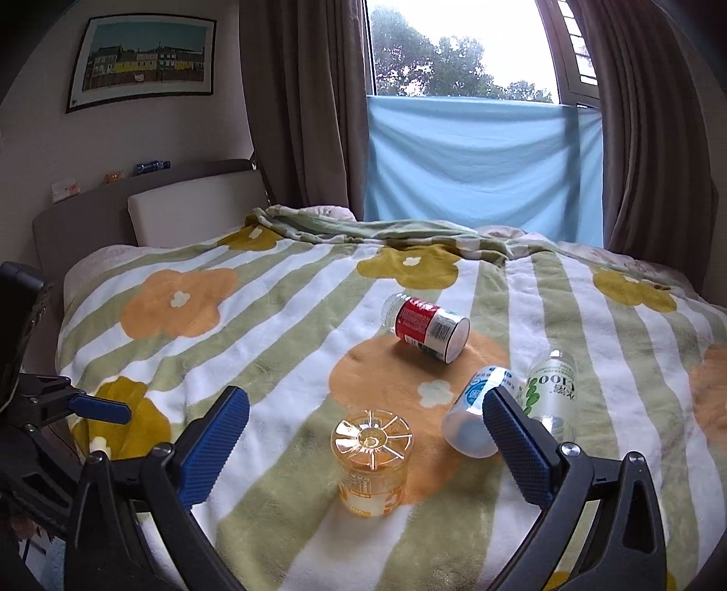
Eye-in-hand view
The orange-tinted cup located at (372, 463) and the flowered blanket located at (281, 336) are 320 millimeters apart.
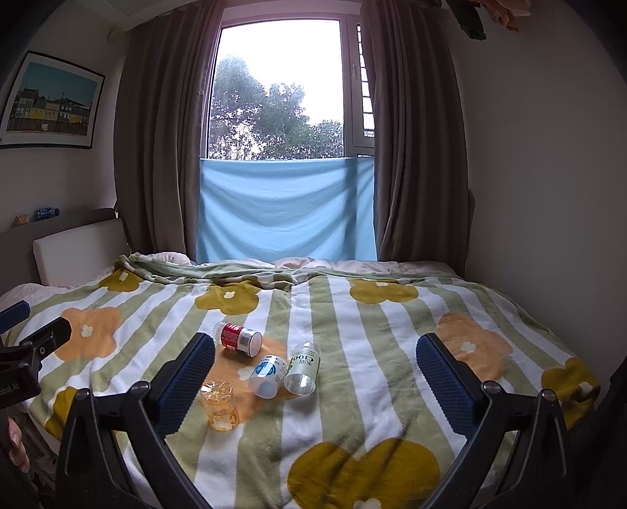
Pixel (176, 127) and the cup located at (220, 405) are 1312 millimeters apart.
